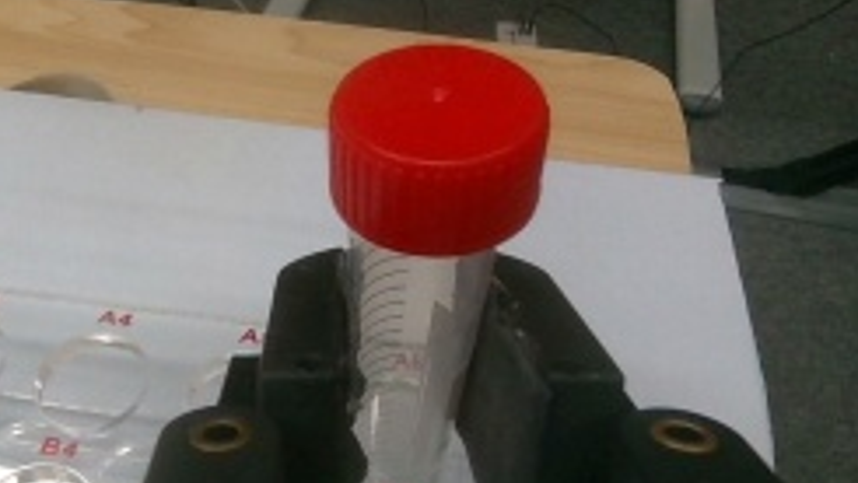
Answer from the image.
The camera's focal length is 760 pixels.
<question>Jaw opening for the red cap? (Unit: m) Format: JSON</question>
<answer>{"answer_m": 0.018}</answer>
